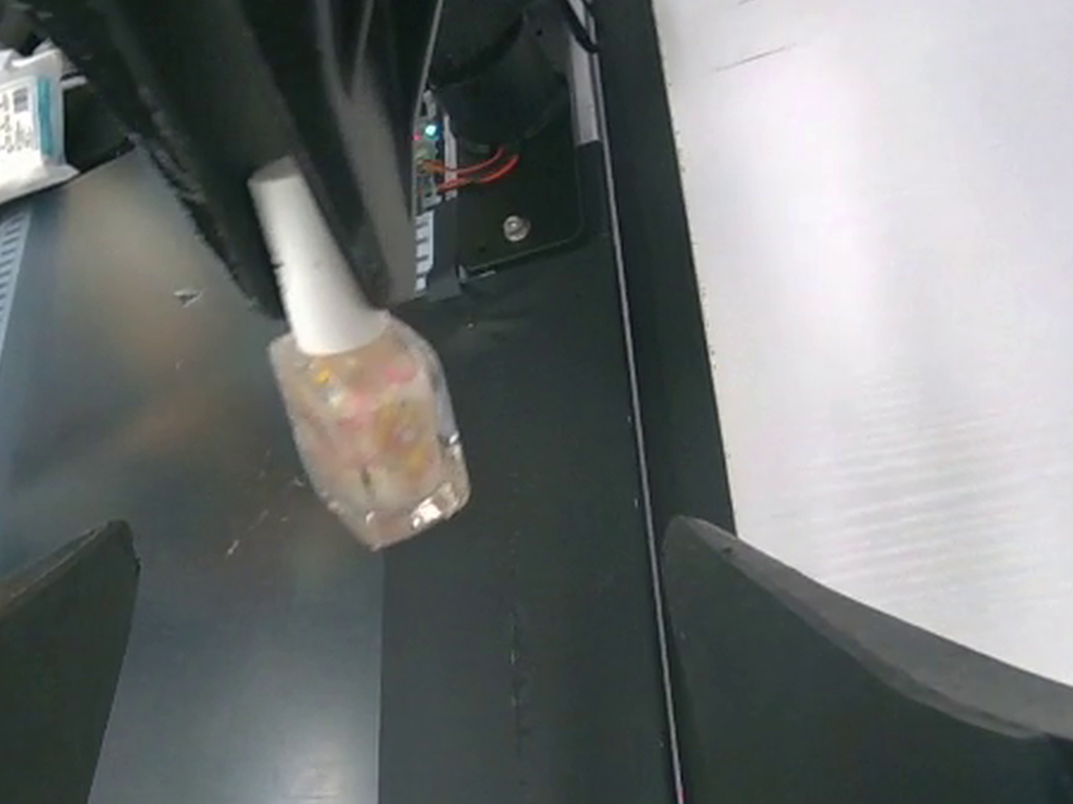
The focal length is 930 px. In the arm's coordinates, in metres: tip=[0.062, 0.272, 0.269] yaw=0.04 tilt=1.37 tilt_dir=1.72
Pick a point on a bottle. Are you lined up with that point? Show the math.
Bottle: pixel (360, 379)
Where the gripper would land if it went straight down: (721, 747)
Offset right in the picture ~ -0.001 m
Offset up in the picture ~ 0.025 m
Picture right, in the arm's axes = (cos(yaw), sin(yaw)) = (cos(0.04), sin(0.04)) = (0.999, 0.040)
Picture up, in the arm's axes = (-sin(yaw), cos(yaw)) = (-0.040, 0.999)
Move = offset right * picture right + offset up * picture up = -0.001 * (0.999, 0.040) + 0.025 * (-0.040, 0.999) = (-0.002, 0.025) m
New position = tip + move = (0.062, 0.272) + (-0.002, 0.025) = (0.060, 0.297) m
Distance to move = sqrt((-0.002)**2 + 0.025**2) = 0.025 m
Lined up (within 0.02 m)? 0.025 >= 0.02, so no
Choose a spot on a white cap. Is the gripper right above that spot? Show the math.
White cap: pixel (334, 319)
Where the gripper would land if it went straight down: (721, 747)
Offset right in the picture ~ -0.002 m
Offset up in the picture ~ 0.033 m
Picture right, in the arm's axes = (cos(yaw), sin(yaw)) = (cos(0.04), sin(0.04)) = (0.999, 0.040)
Picture up, in the arm's axes = (-sin(yaw), cos(yaw)) = (-0.040, 0.999)
Move = offset right * picture right + offset up * picture up = -0.002 * (0.999, 0.040) + 0.033 * (-0.040, 0.999) = (-0.003, 0.033) m
New position = tip + move = (0.062, 0.272) + (-0.003, 0.033) = (0.059, 0.305) m
Distance to move = sqrt((-0.003)**2 + 0.033**2) = 0.033 m
Lined up (within 0.02 m)? 0.033 >= 0.02, so no
